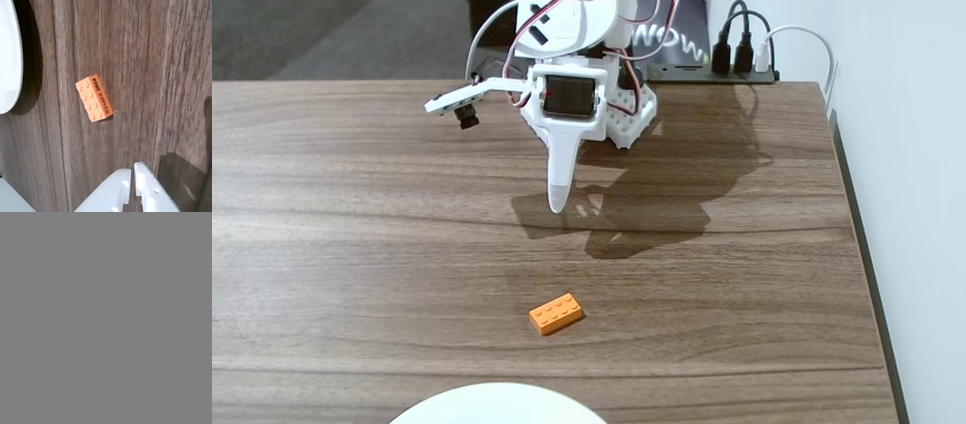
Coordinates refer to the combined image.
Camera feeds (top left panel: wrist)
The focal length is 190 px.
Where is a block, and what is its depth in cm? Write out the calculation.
Pixel: (94, 98)
Endpoints: (85, 77), (103, 119)
Size in the image = √((103 - 85)² + (119 - 77)²) = 46 px
Real size ≈ 3.6 cm
Depth = focal length × real size / size in the image = 190 × 3.6 / 46 = 14.9 cm
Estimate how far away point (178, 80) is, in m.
0.12
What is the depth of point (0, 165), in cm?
39.1
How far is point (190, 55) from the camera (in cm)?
10.9
